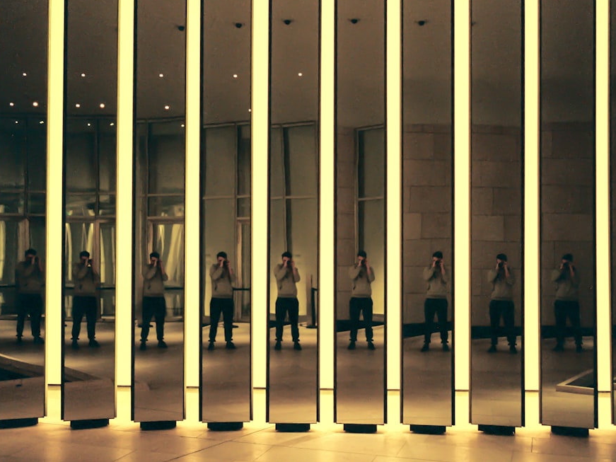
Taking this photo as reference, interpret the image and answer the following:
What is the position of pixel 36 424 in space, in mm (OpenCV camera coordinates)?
(-3167, 2260, 7116)

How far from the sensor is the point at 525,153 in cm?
733

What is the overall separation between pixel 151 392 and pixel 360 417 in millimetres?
2386

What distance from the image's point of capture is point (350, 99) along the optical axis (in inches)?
273

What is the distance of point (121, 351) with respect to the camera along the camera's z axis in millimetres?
7838

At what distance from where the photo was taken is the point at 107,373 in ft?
22.8

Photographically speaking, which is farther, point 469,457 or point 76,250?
point 76,250

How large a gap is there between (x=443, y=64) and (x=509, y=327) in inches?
121

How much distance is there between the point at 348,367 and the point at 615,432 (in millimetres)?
3037

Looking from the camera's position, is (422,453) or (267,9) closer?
(422,453)

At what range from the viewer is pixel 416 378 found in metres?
6.74

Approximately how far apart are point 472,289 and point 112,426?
4414 millimetres

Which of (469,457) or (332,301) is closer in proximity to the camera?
(469,457)

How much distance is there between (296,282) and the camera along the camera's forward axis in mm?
7007

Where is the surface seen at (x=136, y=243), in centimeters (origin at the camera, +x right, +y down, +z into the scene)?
(-198, 14, 703)

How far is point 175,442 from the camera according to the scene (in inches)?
254

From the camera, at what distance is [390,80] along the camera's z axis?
7.42 metres

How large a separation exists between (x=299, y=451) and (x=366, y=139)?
11.3 feet

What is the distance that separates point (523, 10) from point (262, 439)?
5.61m

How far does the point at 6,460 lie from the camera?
5800 millimetres

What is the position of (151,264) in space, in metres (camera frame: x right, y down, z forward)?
(-1.80, 0.39, 7.03)
